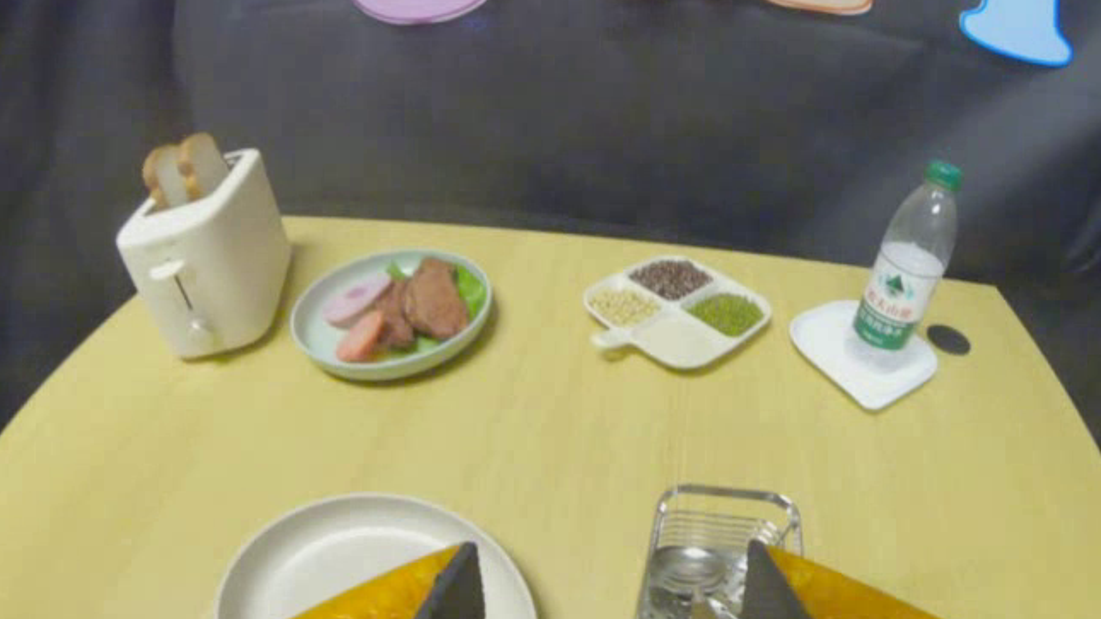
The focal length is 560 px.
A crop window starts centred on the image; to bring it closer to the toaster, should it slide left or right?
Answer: Left
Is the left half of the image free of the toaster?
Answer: No
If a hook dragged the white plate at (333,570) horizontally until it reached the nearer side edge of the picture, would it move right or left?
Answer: Left
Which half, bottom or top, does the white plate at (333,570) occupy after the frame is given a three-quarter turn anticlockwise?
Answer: Top
